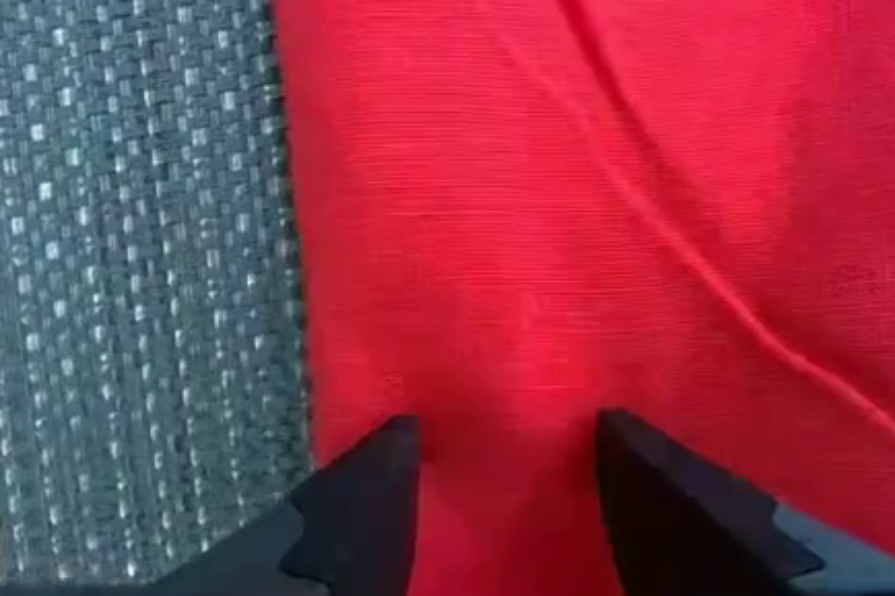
1. is the red cloth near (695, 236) more right than the gripper fingers
Yes
2. Approach-axis distance from fingertips to the red cloth, please. Use meters.
0.009 metres
